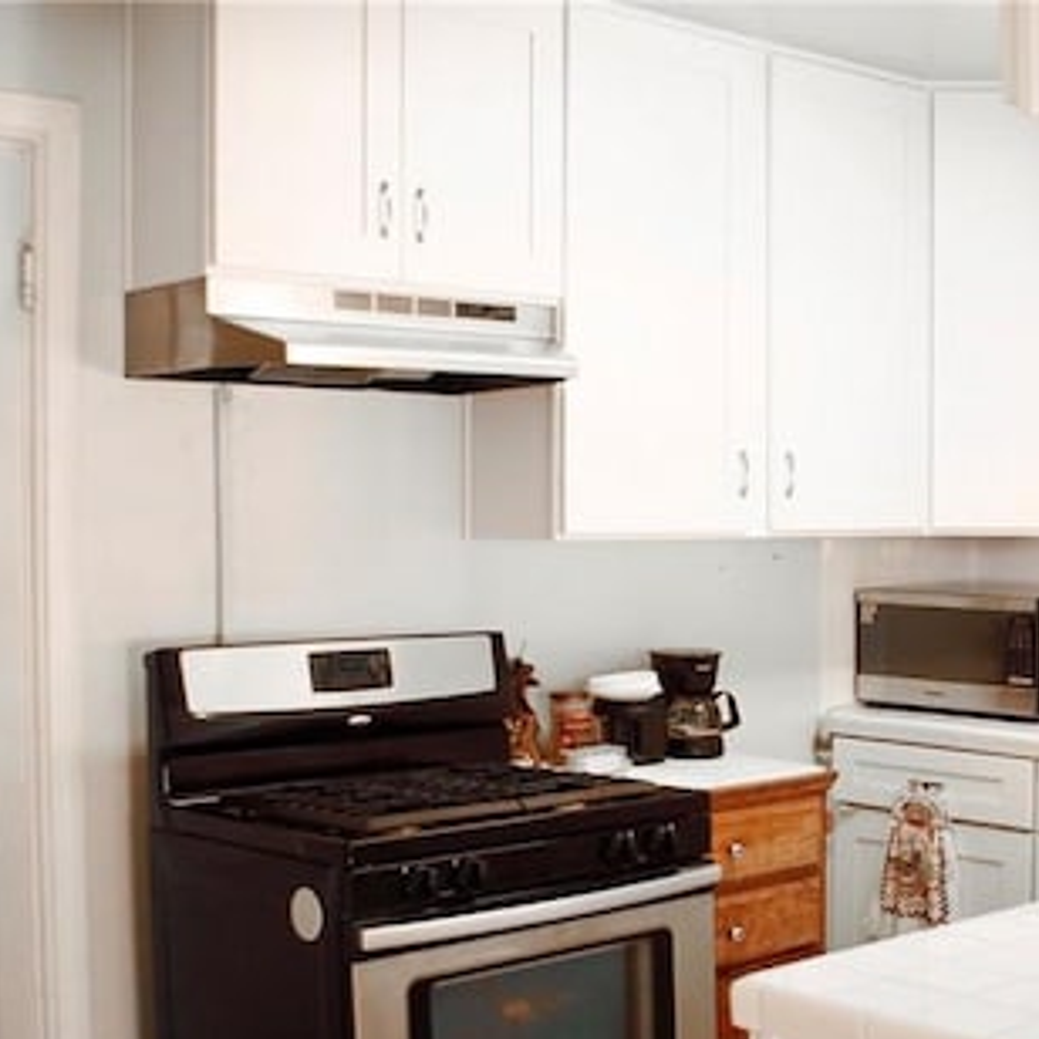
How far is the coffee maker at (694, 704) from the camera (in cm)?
403.5
